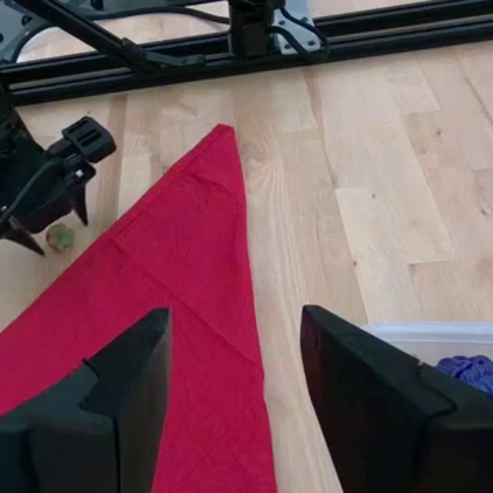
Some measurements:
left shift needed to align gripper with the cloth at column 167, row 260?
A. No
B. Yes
B. Yes
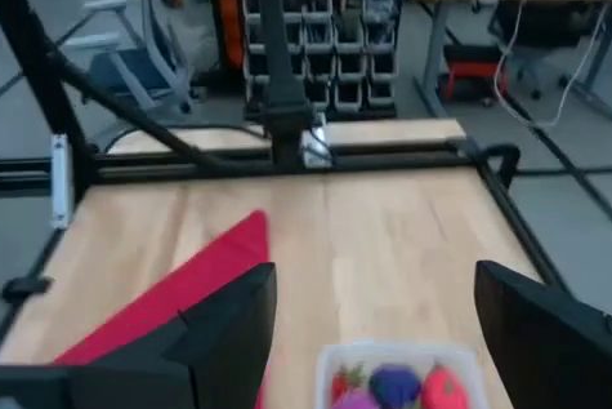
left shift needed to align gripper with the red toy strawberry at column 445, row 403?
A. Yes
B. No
B. No
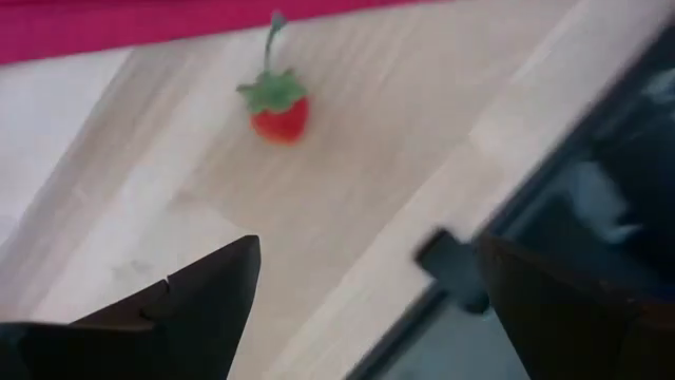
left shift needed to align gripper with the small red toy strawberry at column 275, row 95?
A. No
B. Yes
B. Yes
